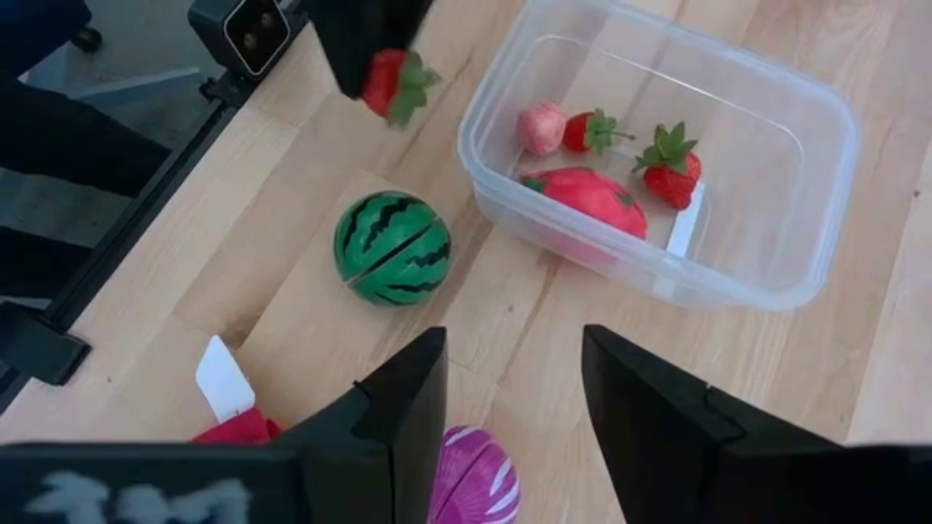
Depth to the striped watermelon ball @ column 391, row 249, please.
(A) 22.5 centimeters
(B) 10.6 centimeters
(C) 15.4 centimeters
A
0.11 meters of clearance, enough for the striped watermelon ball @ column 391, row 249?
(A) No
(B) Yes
B
